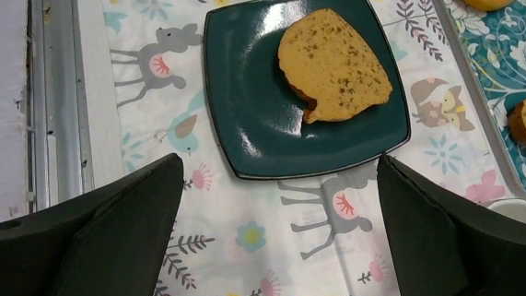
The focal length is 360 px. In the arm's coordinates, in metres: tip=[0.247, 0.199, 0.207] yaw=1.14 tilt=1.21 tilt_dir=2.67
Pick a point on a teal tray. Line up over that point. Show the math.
Teal tray: pixel (512, 62)
Where the gripper would land: (263, 207)
Gap right in the image ~ 0.269 m
Gap up in the image ~ 0.159 m
Image right, in the arm's axes = (cos(yaw), sin(yaw)) = (cos(1.14), sin(1.14)) = (0.418, 0.909)
Image up, in the arm's axes = (-sin(yaw), cos(yaw)) = (-0.909, 0.418)
Move = gap right * image right + gap up * image up = 0.269 * (0.418, 0.909) + 0.159 * (-0.909, 0.418) = (-0.032, 0.311) m
Target = tip + move = (0.247, 0.199) + (-0.032, 0.311) = (0.215, 0.510) m
Length of the move = sqrt((-0.032)**2 + 0.311**2) = 0.313 m
Lined up to begin with (within 0.02 m)? 0.313 >= 0.02, so no
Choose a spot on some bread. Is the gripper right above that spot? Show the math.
Bread: pixel (330, 66)
Where the gripper would land: (263, 207)
Gap right in the image ~ 0.057 m
Gap up in the image ~ 0.125 m
Image right, in the arm's axes = (cos(yaw), sin(yaw)) = (cos(1.14), sin(1.14)) = (0.418, 0.909)
Image up, in the arm's axes = (-sin(yaw), cos(yaw)) = (-0.909, 0.418)
Move = gap right * image right + gap up * image up = 0.057 * (0.418, 0.909) + 0.125 * (-0.909, 0.418) = (-0.090, 0.104) m
Target = tip + move = (0.247, 0.199) + (-0.090, 0.104) = (0.157, 0.303) m
Length of the move = sqrt((-0.090)**2 + 0.104**2) = 0.138 m
Lined up (within 0.02 m)? 0.138 >= 0.02, so no
